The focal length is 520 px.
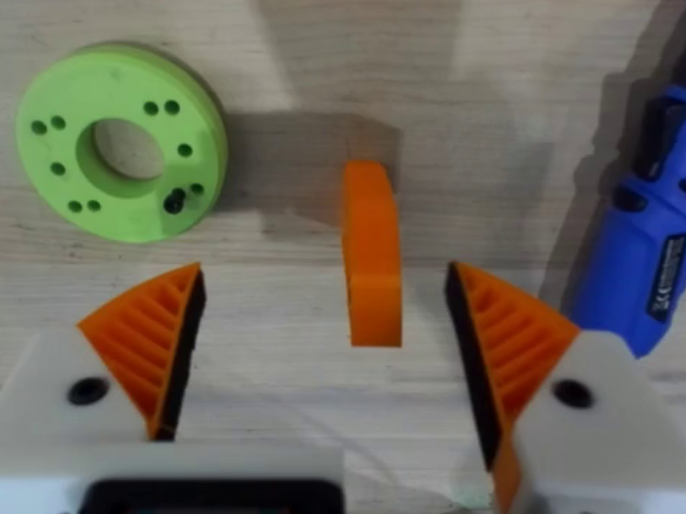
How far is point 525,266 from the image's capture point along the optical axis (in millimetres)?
294

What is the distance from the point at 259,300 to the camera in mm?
294

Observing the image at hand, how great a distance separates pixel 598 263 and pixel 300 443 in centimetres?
22.5

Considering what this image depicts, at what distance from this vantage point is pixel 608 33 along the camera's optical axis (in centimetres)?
22.7

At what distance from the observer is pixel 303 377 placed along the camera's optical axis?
0.331m

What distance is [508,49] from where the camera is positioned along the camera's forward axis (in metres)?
0.227

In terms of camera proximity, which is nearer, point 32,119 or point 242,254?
point 32,119

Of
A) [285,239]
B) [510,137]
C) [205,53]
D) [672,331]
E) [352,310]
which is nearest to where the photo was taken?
[352,310]

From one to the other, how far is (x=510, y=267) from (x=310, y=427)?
0.172 m

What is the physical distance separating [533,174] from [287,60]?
5.18 inches

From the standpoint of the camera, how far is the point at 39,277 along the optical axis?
27.6 cm

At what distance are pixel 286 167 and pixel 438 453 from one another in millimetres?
246

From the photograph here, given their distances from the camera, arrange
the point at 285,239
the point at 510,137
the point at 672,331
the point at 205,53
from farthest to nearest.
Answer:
the point at 672,331
the point at 285,239
the point at 510,137
the point at 205,53

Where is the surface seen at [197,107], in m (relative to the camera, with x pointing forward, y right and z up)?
(0.214, -0.060, 0.062)

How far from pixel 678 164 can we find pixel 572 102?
0.168 feet

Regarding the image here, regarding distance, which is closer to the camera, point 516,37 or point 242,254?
point 516,37

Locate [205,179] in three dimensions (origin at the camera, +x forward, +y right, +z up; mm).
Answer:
(230, -62, 35)

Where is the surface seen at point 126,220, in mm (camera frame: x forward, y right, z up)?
(238, -101, 17)

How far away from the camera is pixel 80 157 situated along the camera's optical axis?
224mm

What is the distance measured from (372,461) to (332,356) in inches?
4.37

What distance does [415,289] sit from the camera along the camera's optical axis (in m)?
0.298

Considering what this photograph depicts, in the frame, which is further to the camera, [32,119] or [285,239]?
[285,239]

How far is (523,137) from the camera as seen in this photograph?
251 millimetres
